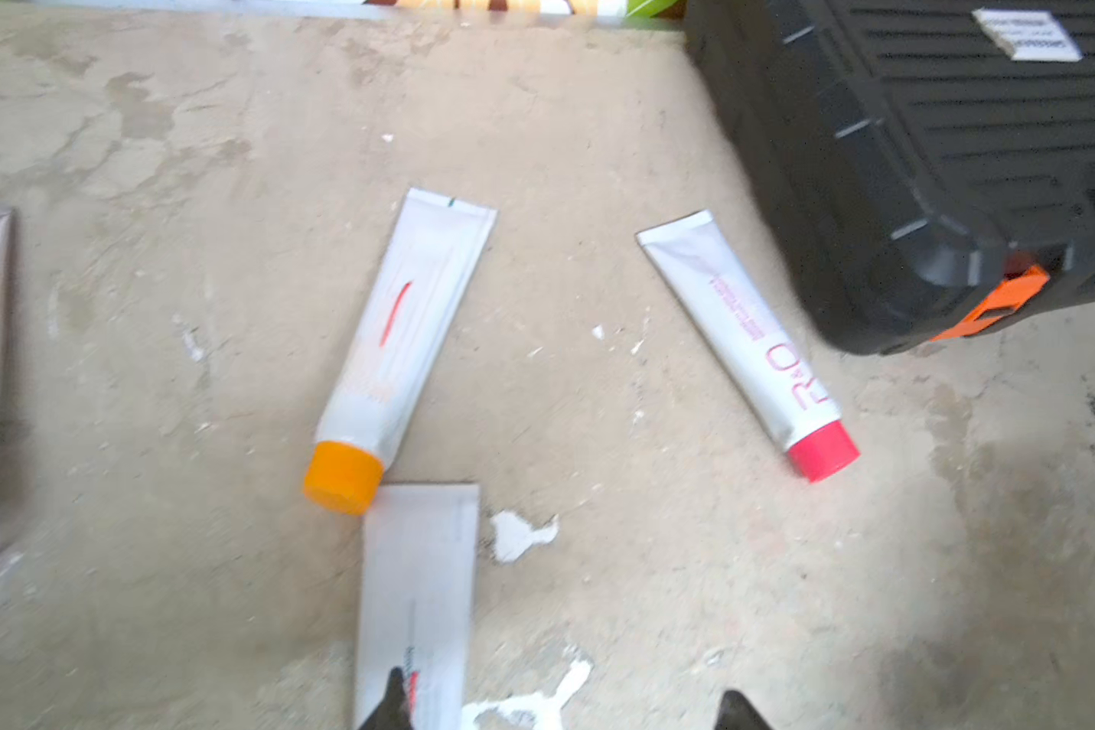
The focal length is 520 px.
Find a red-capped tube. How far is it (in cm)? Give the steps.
Location: (744, 337)
Opposite edges: (670, 222), (836, 471)
Apparent size = √((836 - 670)² + (471 - 222)²) = 299 px
True size ≈ 16.2 cm
Depth = focal length × true size / apparent size = 520 × 16.2 / 299 = 28.2 cm
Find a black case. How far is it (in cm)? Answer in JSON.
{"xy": [992, 154], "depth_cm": 26.4}
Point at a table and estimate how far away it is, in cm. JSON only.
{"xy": [953, 615], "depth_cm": 25.6}
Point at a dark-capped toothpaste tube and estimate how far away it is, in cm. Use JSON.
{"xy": [415, 584], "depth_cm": 20.8}
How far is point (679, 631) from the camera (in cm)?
23.1
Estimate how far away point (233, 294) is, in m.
0.249
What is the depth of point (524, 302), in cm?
27.6
